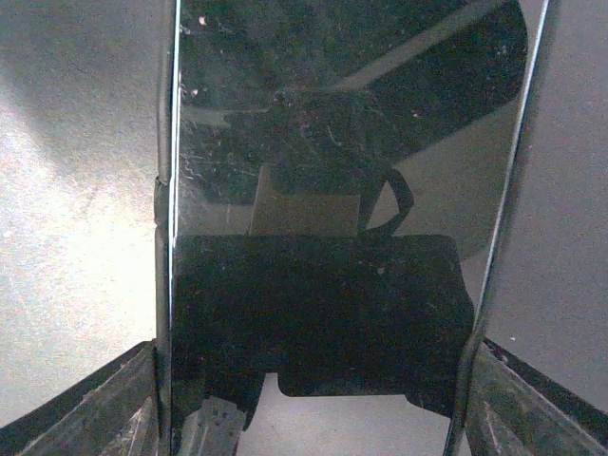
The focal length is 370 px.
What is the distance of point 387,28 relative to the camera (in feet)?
0.248

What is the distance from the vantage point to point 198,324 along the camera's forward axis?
8.4cm

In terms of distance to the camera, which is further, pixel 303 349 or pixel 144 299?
pixel 144 299

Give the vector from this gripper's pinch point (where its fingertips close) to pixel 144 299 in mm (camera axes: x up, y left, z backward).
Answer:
(2, 72, -70)

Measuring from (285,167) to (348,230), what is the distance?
0.76 inches

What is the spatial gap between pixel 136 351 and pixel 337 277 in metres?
0.048

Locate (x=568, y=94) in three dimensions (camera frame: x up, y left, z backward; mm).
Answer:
(58, -116, -159)

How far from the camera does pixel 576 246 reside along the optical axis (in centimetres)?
16.5

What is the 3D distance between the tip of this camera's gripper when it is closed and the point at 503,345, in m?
0.118

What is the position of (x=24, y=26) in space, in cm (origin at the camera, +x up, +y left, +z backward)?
(8.5, 11.6, -15.5)

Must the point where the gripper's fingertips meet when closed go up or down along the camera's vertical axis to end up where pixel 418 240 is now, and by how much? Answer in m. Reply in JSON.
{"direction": "up", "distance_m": 0.031}

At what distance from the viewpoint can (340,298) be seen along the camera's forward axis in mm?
85

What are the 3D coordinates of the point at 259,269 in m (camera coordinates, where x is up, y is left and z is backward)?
(-0.009, 0.009, -0.082)

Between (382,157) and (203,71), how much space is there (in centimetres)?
4.1

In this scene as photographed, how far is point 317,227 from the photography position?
0.268 ft

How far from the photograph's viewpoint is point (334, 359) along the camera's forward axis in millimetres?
87

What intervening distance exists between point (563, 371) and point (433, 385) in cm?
12.3

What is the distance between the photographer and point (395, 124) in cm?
7.9

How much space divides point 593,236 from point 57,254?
9.42 inches

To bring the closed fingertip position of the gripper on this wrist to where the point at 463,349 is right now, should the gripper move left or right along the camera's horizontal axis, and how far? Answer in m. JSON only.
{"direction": "right", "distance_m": 0.036}

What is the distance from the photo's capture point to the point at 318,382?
0.288 ft

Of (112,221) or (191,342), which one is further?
(112,221)

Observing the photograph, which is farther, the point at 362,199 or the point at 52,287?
the point at 52,287

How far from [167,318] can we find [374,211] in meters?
0.052

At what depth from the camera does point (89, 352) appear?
16.8 centimetres
